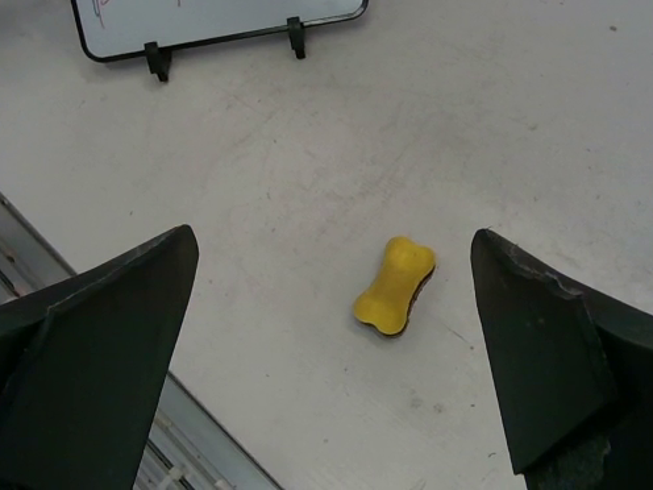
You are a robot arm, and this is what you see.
1. Estimate the eraser's real width, not how big it looks in the image.
(A) 33 mm
(B) 18 mm
(A)
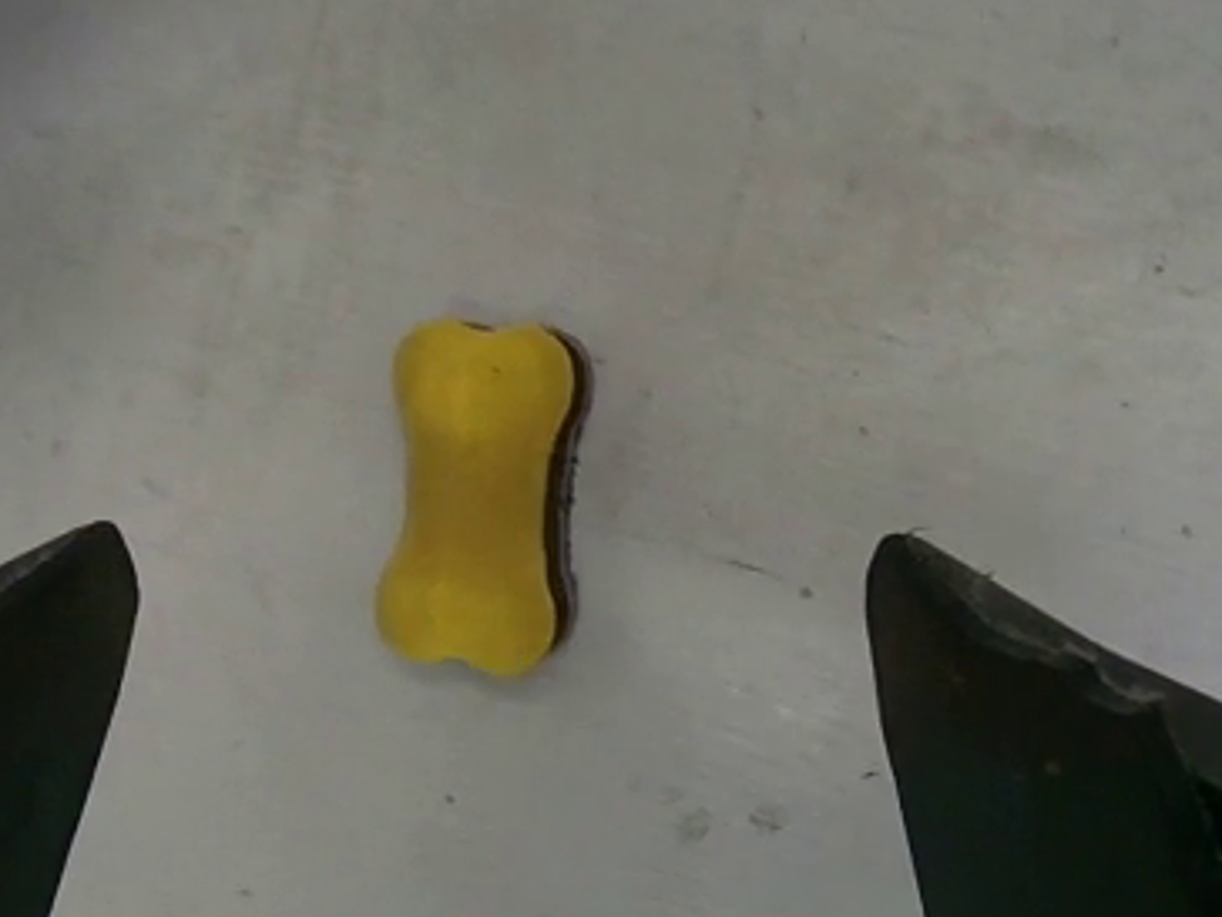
2. Estimate the yellow eraser's real width, not how big it looks in the image.
(A) 18 mm
(B) 35 mm
(C) 9 mm
(B)
